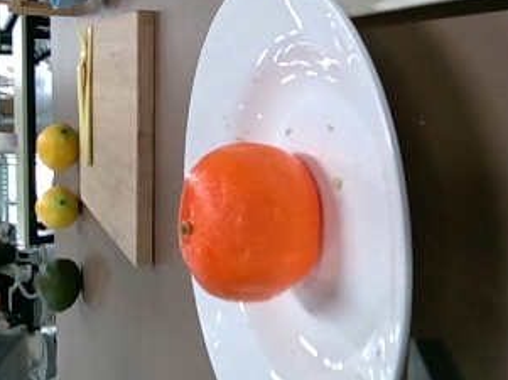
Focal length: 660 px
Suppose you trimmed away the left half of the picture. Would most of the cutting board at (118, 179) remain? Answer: no
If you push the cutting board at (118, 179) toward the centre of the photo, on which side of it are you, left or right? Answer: left
